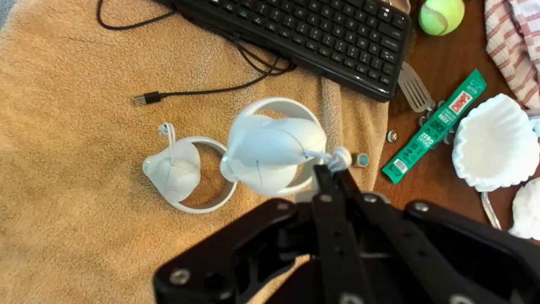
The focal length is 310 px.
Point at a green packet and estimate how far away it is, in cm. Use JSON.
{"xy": [436, 127], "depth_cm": 48.7}
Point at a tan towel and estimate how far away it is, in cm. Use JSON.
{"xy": [85, 177], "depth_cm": 35.5}
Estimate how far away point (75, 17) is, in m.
0.362
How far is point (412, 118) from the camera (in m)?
0.496
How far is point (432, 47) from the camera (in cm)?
51.4
